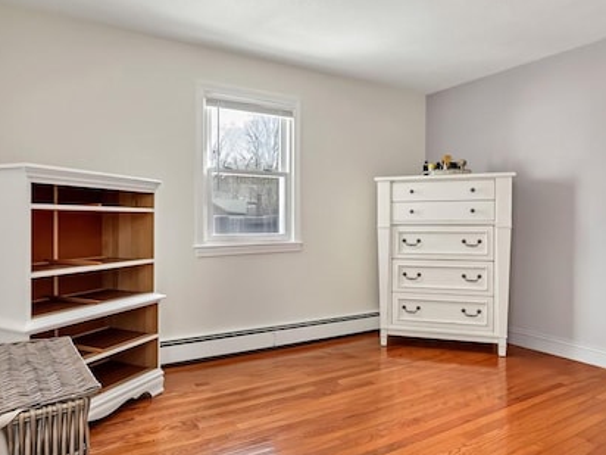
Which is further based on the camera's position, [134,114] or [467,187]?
[467,187]

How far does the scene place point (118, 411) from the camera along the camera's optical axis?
2327 millimetres

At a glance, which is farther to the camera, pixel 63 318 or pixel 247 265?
pixel 247 265

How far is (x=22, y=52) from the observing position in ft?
8.48

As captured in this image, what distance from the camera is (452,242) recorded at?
3631mm

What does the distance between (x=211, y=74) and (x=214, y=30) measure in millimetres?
376

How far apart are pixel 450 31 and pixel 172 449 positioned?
2.98 metres

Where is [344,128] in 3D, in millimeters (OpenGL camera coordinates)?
(357, 861, -4054)

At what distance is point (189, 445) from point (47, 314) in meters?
0.88

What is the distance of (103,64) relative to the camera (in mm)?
2866

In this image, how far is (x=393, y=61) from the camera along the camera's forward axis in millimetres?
3667

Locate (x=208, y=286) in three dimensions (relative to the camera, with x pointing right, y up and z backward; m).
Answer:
(-0.71, -0.44, -3.31)

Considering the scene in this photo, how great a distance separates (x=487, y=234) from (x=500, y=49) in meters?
1.36

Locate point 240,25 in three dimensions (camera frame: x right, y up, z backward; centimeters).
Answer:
(-41, 129, -293)

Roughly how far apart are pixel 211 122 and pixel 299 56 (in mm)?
852

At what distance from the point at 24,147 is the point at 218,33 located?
1427 millimetres

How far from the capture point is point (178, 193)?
316 centimetres

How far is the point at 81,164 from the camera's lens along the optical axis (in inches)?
109

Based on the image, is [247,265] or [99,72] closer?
[99,72]

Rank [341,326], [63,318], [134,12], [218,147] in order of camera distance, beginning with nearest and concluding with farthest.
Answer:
[63,318] → [134,12] → [218,147] → [341,326]

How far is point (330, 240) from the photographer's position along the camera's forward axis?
3.98 metres

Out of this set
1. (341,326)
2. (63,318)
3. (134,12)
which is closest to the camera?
(63,318)

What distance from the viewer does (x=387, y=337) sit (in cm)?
388
